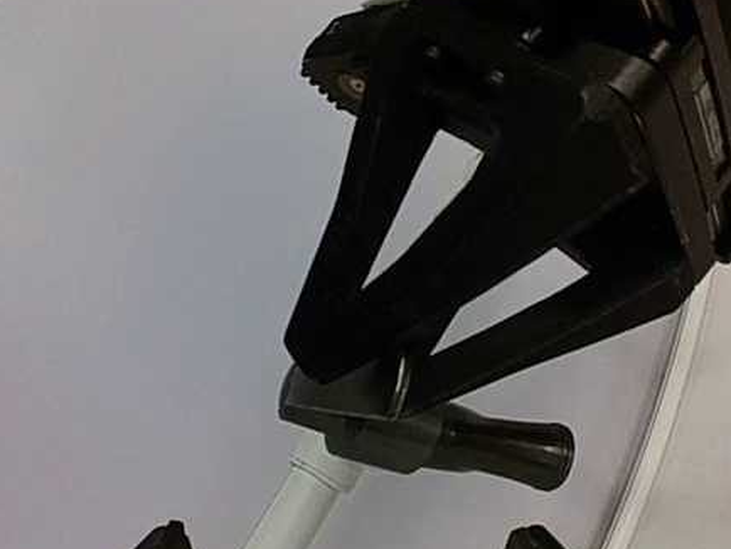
depth of the point at (425, 179) = 613mm
depth reading for the point at (229, 516) = 459mm
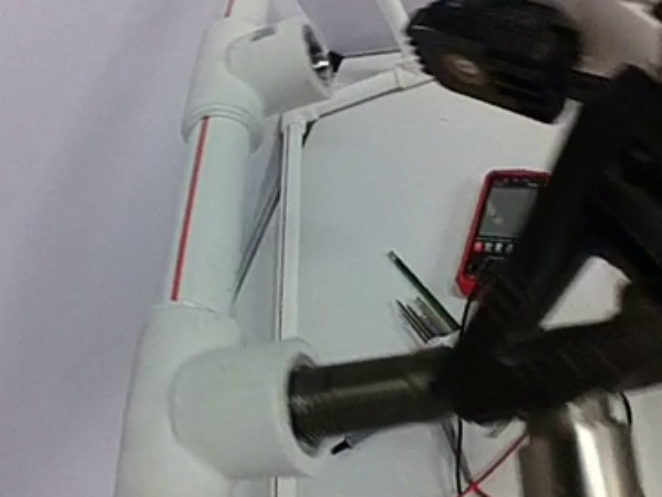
depth of the point at (243, 91) = 247mm
depth reading for the point at (292, 15) = 876mm
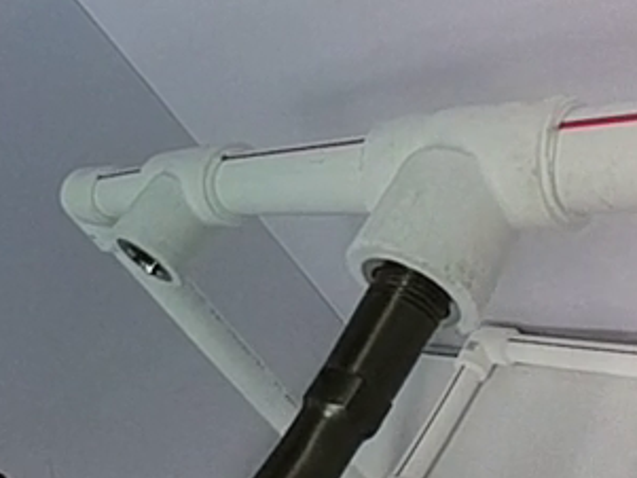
depth of the point at (70, 68) = 614mm
depth reading for the point at (225, 60) = 585mm
